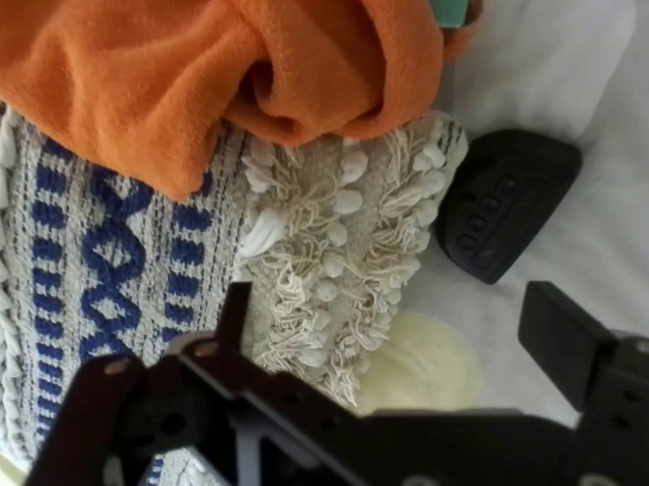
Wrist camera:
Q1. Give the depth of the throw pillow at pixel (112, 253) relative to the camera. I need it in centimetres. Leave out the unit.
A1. 28.2

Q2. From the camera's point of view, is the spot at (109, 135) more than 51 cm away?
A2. No.

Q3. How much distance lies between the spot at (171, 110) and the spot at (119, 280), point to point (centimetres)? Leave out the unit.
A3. 13.8

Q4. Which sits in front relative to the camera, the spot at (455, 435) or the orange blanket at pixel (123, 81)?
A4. spot at (455, 435)

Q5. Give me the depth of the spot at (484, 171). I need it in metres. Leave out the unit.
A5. 0.311

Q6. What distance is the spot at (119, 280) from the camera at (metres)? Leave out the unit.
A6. 0.289

